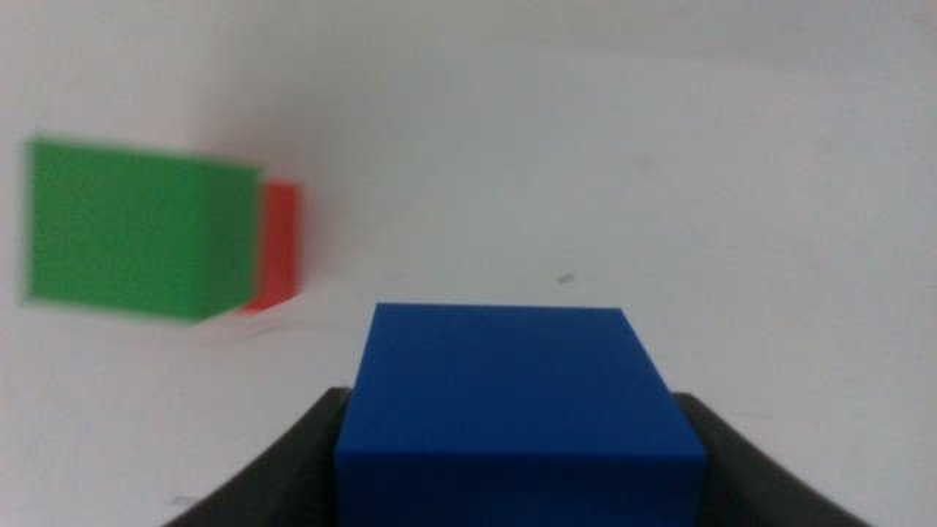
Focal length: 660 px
### If a tool must reach the blue cube at pixel (x=516, y=429) from the side facing the green cube at pixel (x=144, y=218), is that right or left, from the camera's view?
left

### Coming at the blue cube at pixel (x=516, y=429) from the side opposite the green cube at pixel (x=144, y=218): is that the left or right in the camera image?
right

